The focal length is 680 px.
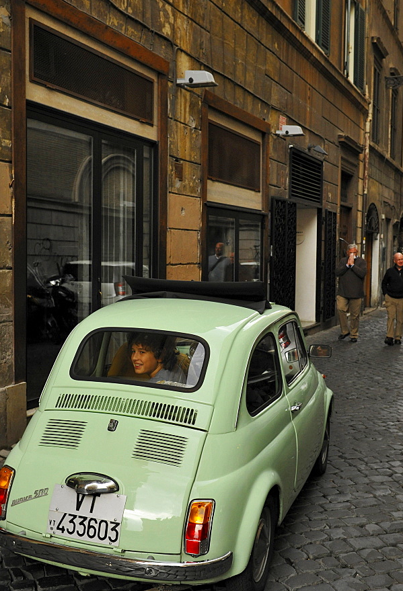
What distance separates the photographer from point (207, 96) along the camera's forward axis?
9.70m

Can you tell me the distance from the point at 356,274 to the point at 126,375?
35.1 ft

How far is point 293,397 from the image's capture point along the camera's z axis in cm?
423

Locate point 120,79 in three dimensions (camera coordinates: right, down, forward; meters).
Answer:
(-0.94, -2.50, 7.84)

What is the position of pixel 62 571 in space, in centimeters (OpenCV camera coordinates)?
(-72, 143, 354)

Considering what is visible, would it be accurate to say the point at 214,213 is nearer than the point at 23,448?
No

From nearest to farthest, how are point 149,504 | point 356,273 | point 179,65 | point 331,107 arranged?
point 149,504, point 179,65, point 356,273, point 331,107

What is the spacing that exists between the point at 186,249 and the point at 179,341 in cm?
584

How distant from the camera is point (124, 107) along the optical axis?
314 inches

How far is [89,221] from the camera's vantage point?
7558 millimetres

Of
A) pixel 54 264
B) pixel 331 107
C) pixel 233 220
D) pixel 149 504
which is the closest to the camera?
pixel 149 504

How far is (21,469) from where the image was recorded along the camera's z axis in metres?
3.27

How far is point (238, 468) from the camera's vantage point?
320 cm

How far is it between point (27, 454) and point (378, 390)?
6.14 metres

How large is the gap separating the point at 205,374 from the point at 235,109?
26.2ft

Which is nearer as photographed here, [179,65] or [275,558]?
[275,558]

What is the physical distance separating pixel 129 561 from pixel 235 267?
871 centimetres

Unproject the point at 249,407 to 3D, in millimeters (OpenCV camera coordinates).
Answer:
(250, 576, 3532)

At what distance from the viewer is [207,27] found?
9.73 m

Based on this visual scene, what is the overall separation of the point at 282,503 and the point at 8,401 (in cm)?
295

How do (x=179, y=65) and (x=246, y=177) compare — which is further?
(x=246, y=177)

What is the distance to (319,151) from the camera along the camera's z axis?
48.4ft

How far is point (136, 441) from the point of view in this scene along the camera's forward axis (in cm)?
322
